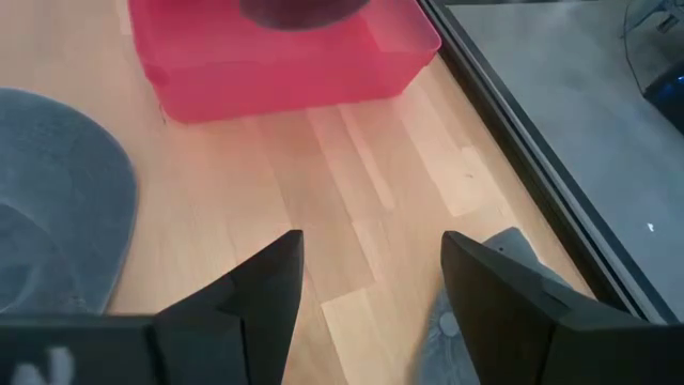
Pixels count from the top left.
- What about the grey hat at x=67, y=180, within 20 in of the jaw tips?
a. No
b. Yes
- b. Yes
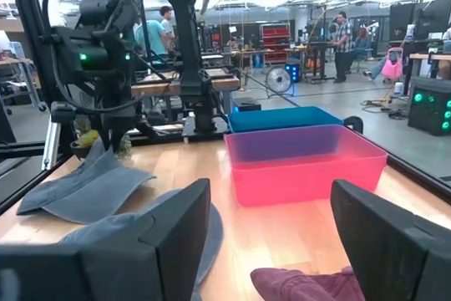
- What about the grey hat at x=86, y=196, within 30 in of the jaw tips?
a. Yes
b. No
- a. Yes
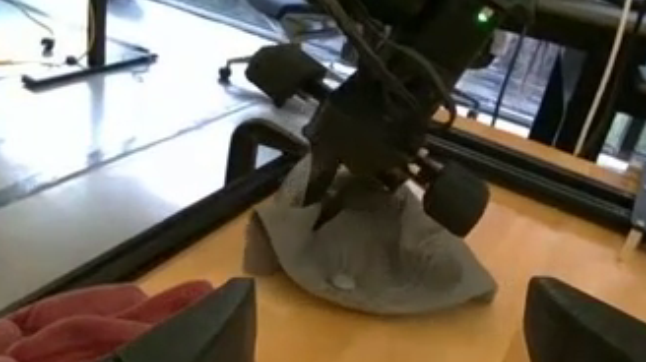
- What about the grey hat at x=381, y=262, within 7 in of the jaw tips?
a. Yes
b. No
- b. No
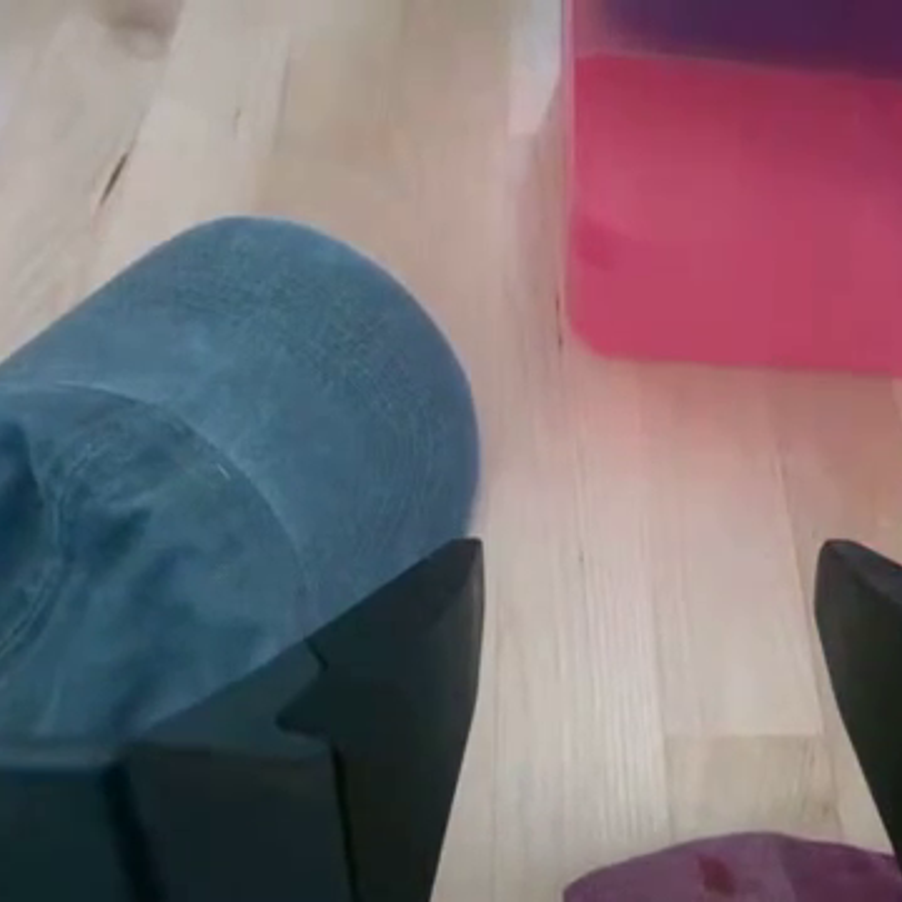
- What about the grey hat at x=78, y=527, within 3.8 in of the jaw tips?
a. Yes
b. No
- b. No
